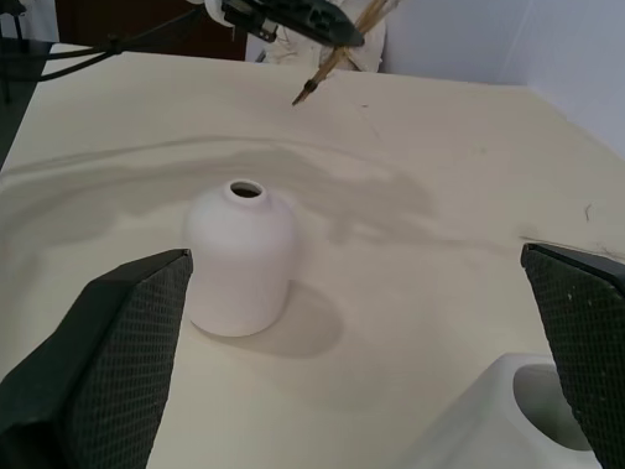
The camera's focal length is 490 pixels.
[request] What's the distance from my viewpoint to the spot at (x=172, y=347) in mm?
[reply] 92 mm
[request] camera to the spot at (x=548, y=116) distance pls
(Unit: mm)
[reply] 767 mm
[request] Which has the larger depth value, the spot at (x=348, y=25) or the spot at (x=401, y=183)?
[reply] the spot at (x=401, y=183)
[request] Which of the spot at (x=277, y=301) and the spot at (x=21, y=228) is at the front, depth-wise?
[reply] the spot at (x=277, y=301)
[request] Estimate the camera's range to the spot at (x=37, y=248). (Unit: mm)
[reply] 356 mm
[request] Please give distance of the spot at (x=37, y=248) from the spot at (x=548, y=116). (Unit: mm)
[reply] 737 mm
